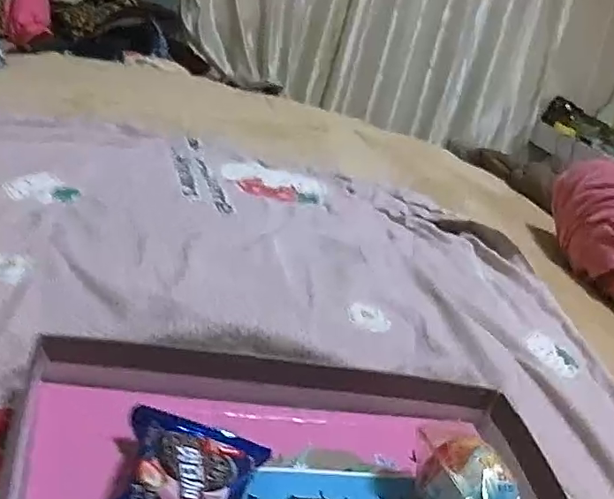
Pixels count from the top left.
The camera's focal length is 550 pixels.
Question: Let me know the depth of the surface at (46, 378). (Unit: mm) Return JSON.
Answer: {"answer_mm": 255}

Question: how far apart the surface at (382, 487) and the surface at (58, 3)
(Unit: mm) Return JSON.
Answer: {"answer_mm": 1664}

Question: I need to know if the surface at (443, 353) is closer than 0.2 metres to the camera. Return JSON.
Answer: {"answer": false}

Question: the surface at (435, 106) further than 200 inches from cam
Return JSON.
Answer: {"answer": false}

